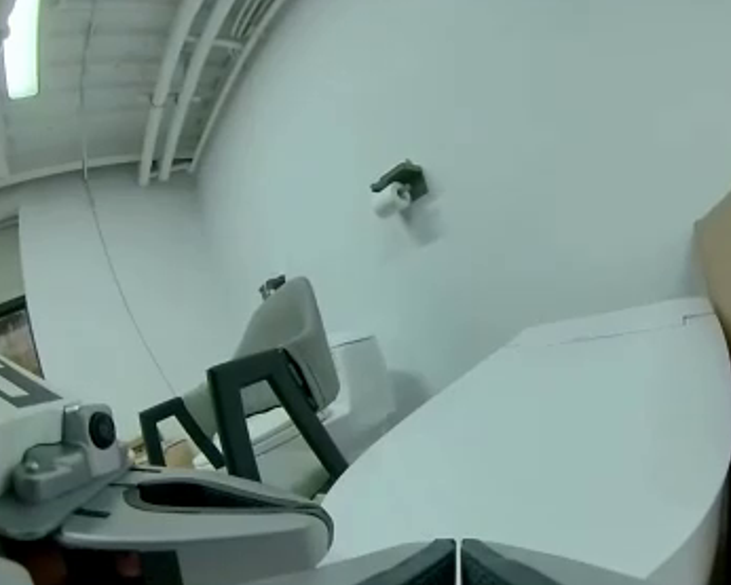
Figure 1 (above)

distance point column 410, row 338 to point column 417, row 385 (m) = 0.204
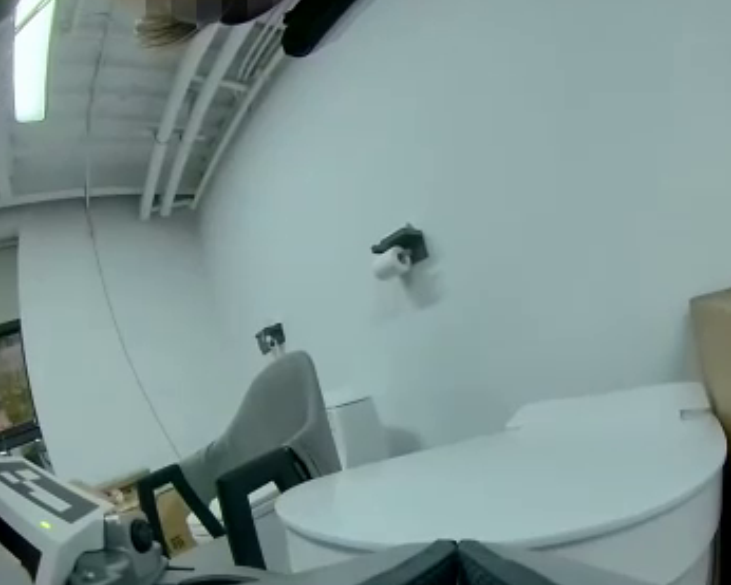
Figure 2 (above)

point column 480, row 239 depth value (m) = 0.958
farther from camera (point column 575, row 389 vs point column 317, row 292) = point column 317, row 292
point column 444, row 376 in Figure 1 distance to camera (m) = 1.161
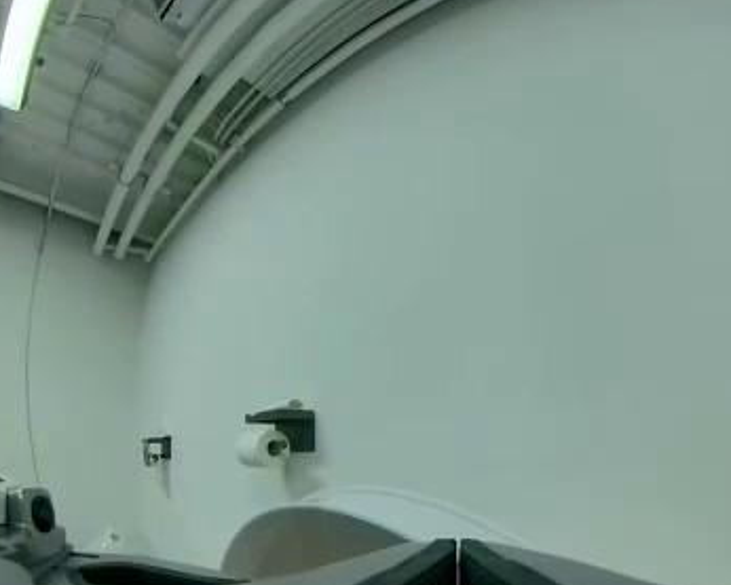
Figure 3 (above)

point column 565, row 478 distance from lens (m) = 0.339
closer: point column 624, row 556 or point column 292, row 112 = point column 624, row 556
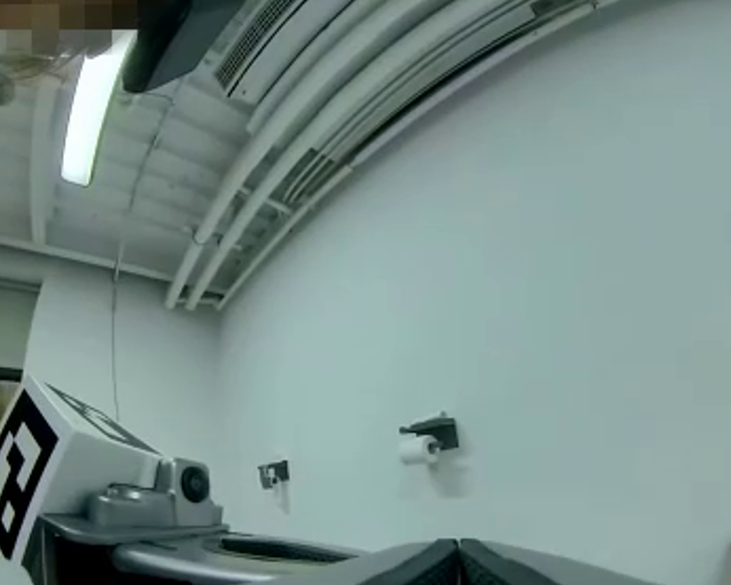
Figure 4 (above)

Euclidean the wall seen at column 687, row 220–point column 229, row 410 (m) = 2.829
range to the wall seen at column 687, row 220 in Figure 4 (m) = 0.588
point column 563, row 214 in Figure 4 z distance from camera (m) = 0.873
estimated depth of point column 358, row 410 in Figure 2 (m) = 1.102
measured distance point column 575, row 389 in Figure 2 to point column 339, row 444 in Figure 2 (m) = 0.800
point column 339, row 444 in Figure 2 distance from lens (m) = 1.040
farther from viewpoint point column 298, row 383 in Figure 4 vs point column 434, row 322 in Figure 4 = point column 298, row 383 in Figure 4
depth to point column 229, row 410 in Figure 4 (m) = 2.382
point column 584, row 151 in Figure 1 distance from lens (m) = 0.706
